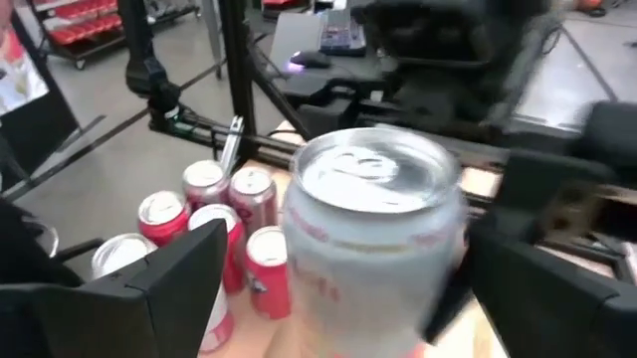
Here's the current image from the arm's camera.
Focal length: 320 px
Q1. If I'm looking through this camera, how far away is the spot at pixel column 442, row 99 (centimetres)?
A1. The spot at pixel column 442, row 99 sits about 15.3 cm away.

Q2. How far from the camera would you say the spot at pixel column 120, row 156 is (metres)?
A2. Close to 1.965 m.

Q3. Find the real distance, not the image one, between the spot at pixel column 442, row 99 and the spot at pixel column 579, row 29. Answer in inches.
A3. It comes to 206.5 in.

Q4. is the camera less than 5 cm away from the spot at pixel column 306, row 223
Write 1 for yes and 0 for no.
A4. 0

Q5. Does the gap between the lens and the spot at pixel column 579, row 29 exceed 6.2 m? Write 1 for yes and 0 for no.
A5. 0

